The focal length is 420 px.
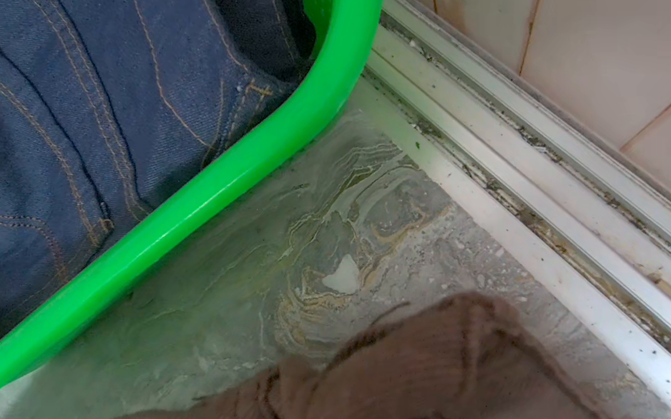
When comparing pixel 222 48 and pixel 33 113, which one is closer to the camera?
pixel 222 48

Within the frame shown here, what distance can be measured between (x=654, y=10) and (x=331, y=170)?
0.505ft

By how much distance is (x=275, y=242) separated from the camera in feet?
0.816

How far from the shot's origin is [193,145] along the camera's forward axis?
0.171 m

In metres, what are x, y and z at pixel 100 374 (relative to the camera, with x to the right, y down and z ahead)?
(-0.157, 0.103, 0.280)

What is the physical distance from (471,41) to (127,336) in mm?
288

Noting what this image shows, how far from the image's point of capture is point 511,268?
0.681ft

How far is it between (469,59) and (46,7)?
0.242 metres

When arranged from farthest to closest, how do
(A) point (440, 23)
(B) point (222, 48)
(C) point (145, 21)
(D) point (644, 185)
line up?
(A) point (440, 23) → (D) point (644, 185) → (C) point (145, 21) → (B) point (222, 48)

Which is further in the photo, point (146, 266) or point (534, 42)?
point (534, 42)

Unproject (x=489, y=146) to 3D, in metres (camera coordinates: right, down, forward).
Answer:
(0.085, -0.033, 0.236)

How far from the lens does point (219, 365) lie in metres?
0.253

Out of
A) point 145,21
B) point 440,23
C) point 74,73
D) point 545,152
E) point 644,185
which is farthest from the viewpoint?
point 440,23

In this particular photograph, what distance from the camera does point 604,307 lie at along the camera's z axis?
210 millimetres

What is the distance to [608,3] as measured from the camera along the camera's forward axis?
6.41 inches

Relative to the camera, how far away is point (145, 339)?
0.271 meters

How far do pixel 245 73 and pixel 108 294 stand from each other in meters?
0.099

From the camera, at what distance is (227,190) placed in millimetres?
154

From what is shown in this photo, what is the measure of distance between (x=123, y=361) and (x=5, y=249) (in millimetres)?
95

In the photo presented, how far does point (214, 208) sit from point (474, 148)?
5.91 inches

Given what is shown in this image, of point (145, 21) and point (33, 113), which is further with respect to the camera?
point (33, 113)

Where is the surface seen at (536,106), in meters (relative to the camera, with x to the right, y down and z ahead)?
(0.120, -0.058, 0.255)

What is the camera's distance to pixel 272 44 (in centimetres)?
18.1
